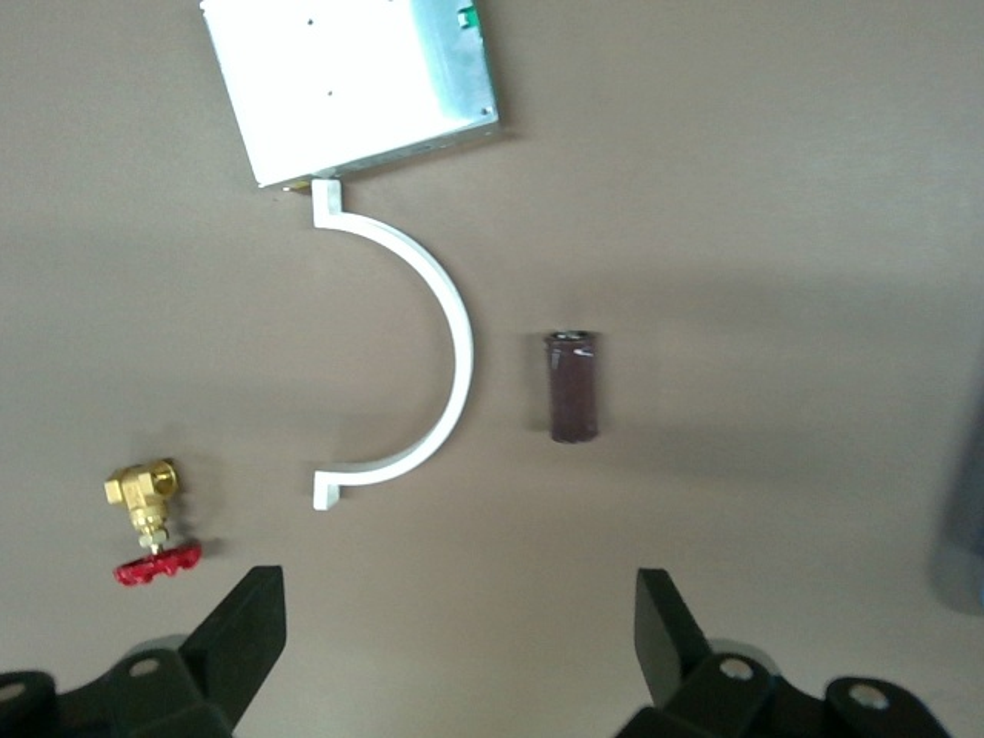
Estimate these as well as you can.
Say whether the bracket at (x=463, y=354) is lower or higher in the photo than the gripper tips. In the photo, the bracket at (x=463, y=354) appears higher than the gripper tips.
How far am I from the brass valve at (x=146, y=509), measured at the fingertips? That's about 30.8cm.
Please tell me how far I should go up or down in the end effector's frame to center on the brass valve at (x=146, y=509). You'd move 4.4cm down.
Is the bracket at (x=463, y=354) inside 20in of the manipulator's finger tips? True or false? True
